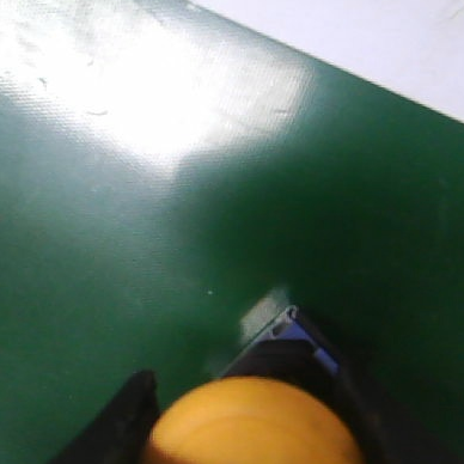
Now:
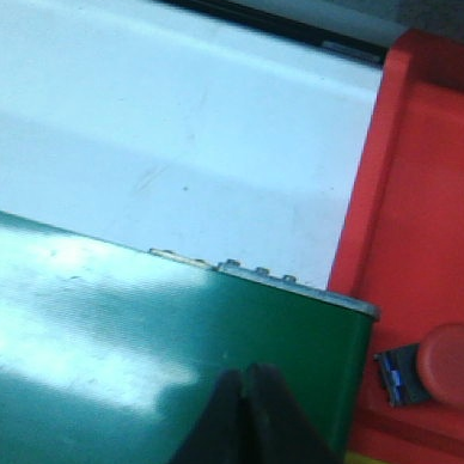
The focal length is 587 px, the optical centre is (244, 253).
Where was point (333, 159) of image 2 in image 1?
out of view
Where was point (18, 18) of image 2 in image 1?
out of view
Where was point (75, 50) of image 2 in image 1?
out of view
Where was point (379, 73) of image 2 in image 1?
out of view
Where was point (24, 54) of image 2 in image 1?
out of view
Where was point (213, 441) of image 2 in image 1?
on the gripper
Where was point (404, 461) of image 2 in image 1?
out of view
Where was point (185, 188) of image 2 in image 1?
out of view
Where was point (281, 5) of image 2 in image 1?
out of view
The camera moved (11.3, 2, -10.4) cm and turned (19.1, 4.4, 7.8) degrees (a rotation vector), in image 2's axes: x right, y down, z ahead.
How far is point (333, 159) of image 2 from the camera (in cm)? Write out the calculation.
Match in image 1: out of view, so can't triangulate
Estimated depth ≈ 36.4 cm
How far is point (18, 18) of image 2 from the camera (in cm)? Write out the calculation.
Match in image 1: out of view, so can't triangulate
Estimated depth ≈ 37.2 cm
